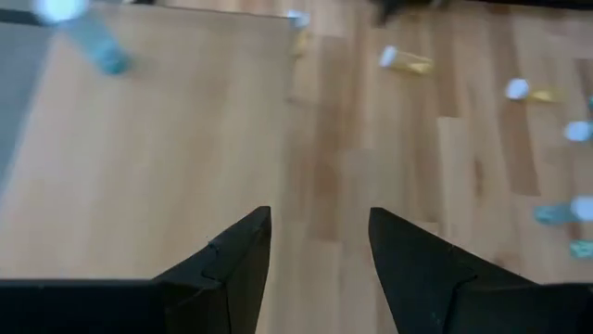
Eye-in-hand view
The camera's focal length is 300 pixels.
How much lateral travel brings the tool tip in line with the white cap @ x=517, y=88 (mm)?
Right: 284 mm
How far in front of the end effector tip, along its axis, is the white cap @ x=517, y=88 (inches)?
12.5 in
